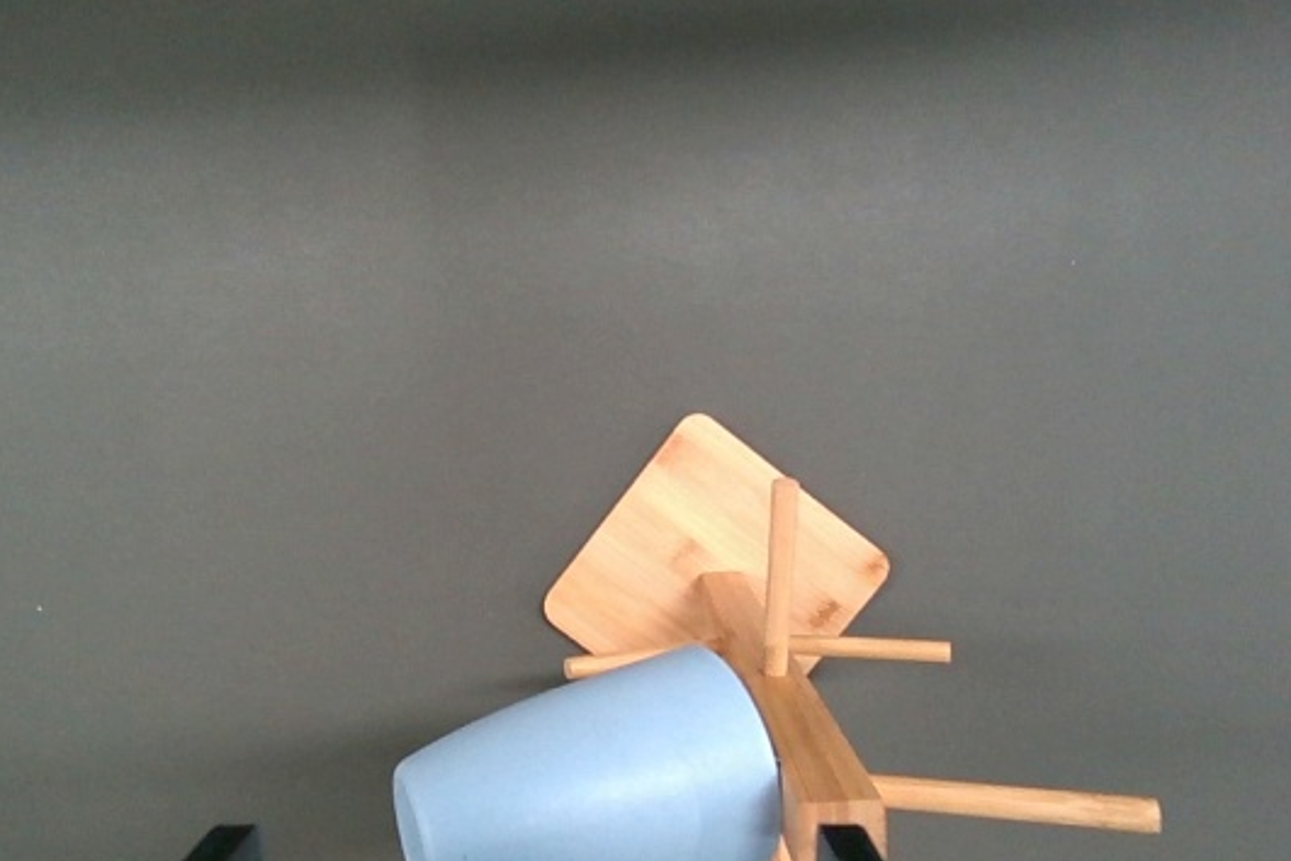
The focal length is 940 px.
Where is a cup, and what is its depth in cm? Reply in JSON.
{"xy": [611, 791], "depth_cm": 26.9}
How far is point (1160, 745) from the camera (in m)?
0.59
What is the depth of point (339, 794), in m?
0.61
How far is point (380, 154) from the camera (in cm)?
56.3
